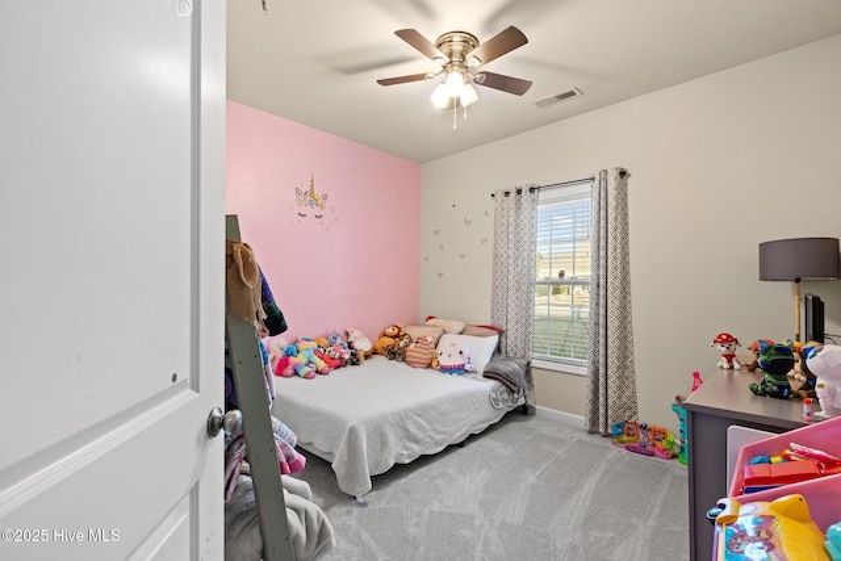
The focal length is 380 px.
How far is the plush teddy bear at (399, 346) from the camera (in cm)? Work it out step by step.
Opposite edges: (405, 333), (393, 360)
Actual size ≈ 29.0 cm
Size in pixels = √((405 - 393)² + (360 - 333)²) = 30 px
Depth = focal length · actual size / size in pixels = 380 · 29.0 / 30 = 367.3 cm
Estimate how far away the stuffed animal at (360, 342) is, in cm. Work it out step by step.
Opposite edges: (349, 327), (367, 357)
Actual size ≈ 34.8 cm
Size in pixels = √((367 - 349)² + (357 - 327)²) = 35 px
Depth = focal length · actual size / size in pixels = 380 · 34.8 / 35 = 377.8 cm
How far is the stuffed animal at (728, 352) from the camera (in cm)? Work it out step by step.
Opposite edges: (726, 332), (726, 369)
Actual size ≈ 19.1 cm
Size in pixels = 369 - 332 = 37 px
Depth = focal length · actual size / size in pixels = 380 · 19.1 / 37 = 196.2 cm
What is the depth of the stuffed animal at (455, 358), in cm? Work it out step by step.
Opposite edges: (436, 358), (469, 358)
Actual size ≈ 30.0 cm
Size in pixels = 469 - 436 = 33 px
Depth = focal length · actual size / size in pixels = 380 · 30.0 / 33 = 345.5 cm
